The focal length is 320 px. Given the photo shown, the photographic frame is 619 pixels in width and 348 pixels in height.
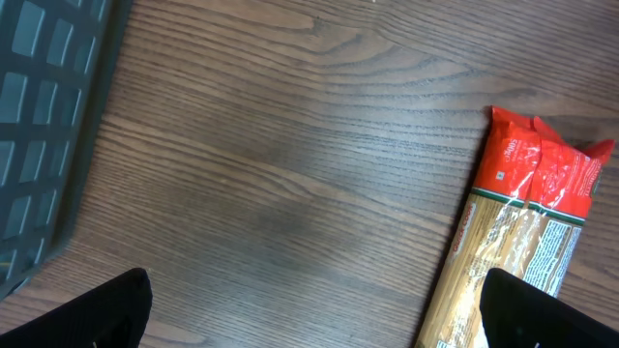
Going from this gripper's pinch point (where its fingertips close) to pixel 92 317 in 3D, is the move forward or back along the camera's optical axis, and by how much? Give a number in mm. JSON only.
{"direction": "back", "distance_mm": 25}

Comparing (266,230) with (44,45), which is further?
(266,230)

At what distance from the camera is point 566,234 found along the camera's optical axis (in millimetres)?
223

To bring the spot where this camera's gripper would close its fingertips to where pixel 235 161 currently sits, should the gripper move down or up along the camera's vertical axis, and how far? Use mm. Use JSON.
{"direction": "up", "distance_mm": 45}

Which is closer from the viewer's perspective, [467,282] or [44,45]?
[44,45]

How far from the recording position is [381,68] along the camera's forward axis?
253 millimetres

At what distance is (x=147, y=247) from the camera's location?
0.883 feet

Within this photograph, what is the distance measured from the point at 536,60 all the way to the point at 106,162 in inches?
14.32

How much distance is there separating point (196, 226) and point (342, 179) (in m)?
0.130

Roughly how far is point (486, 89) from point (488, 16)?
0.057m

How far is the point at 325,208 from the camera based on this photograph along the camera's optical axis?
0.263 m

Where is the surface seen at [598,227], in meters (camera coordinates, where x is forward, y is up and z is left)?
(0.257, -0.044, -0.239)

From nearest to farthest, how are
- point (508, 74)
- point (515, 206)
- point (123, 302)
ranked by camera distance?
point (123, 302) < point (515, 206) < point (508, 74)

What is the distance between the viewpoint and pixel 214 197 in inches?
10.42

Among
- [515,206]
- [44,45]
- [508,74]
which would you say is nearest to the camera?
[44,45]

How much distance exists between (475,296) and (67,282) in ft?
1.068

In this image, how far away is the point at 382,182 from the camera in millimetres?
260

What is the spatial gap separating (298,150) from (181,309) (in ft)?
0.567

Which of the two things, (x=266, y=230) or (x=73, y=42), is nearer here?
(x=73, y=42)

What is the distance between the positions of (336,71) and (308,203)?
111mm

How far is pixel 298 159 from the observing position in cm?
26.0

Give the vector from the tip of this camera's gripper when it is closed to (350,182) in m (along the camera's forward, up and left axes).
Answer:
(0.165, 0.028, -0.034)

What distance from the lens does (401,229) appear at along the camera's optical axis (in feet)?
0.860

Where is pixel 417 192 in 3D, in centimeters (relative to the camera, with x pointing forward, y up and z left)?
(26.0, -1.5, -8.9)

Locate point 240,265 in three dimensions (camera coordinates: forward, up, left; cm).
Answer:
(26.8, -7.7, 6.0)

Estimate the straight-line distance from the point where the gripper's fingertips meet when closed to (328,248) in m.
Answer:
0.173

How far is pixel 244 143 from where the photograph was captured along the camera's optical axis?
0.261 meters
